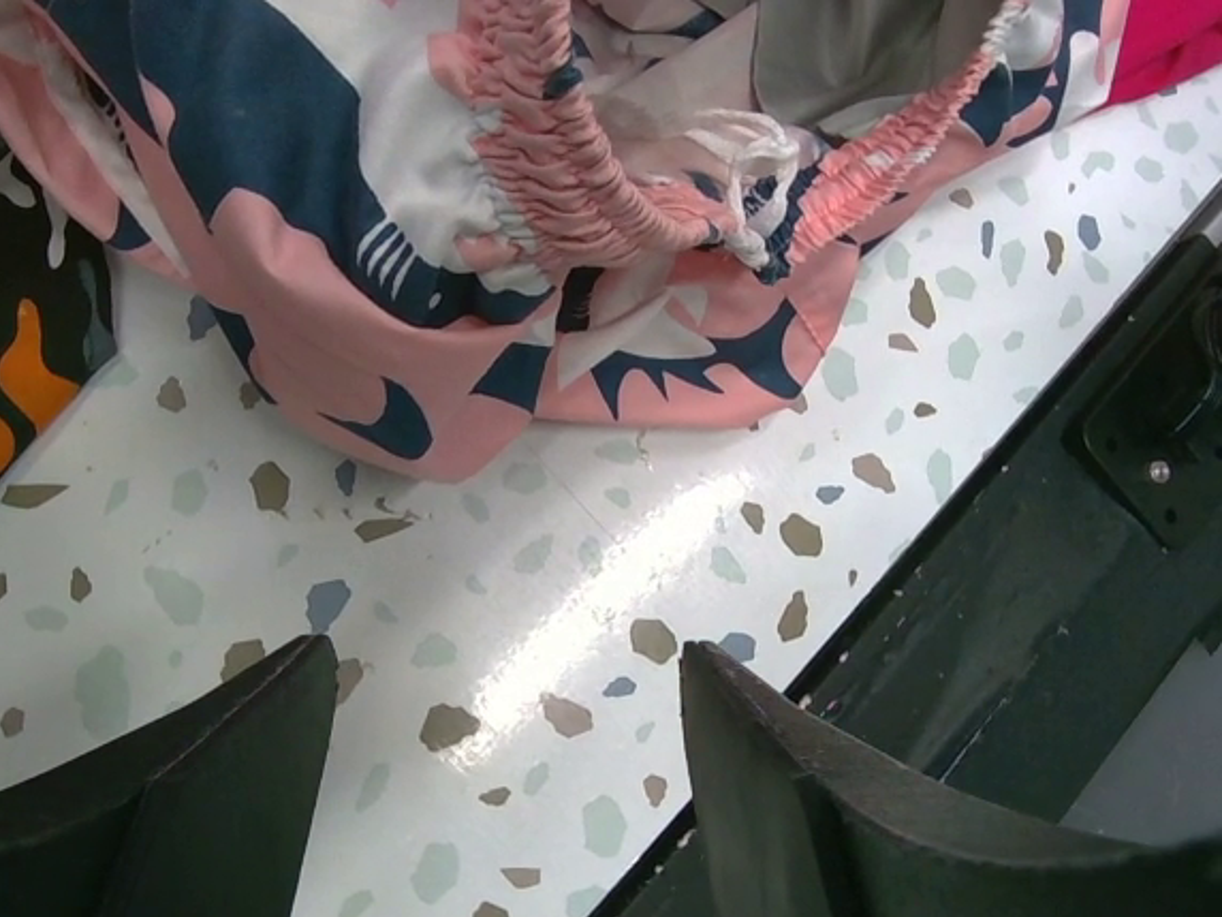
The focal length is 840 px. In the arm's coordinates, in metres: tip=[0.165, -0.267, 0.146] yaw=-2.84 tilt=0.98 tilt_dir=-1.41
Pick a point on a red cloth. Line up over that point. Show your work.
Red cloth: at (1171, 43)
Where the gripper would land: (436, 640)
Gap right in the picture ≈ 0.310 m
Gap up in the picture ≈ 0.256 m
Picture right, in the arm's axes = (cos(yaw), sin(yaw)) = (cos(-2.84), sin(-2.84)) = (-0.955, -0.297)
Picture up, in the arm's axes = (-sin(yaw), cos(yaw)) = (0.297, -0.955)
Move = gap right × picture right + gap up × picture up = 0.310 × (-0.955, -0.297) + 0.256 × (0.297, -0.955) = (-0.220, -0.337) m
Goal = tip + move = (0.165, -0.267) + (-0.220, -0.337) = (-0.055, -0.604) m
Distance to move = √((-0.220)² + (-0.337)²) = 0.402 m
Lined up before the move (within 0.02 m)? 0.402 ≥ 0.02, so no
